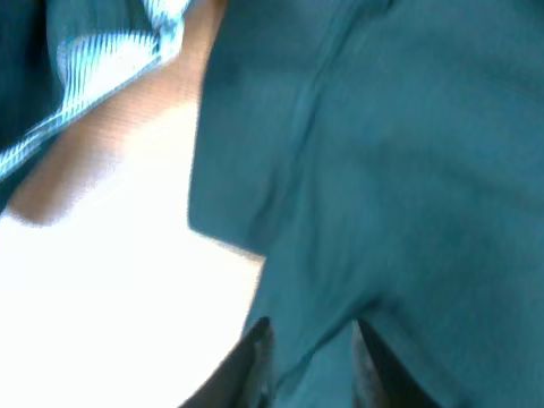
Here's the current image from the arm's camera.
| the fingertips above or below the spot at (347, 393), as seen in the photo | above |
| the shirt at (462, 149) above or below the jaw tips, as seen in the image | above |
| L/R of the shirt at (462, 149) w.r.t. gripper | right |
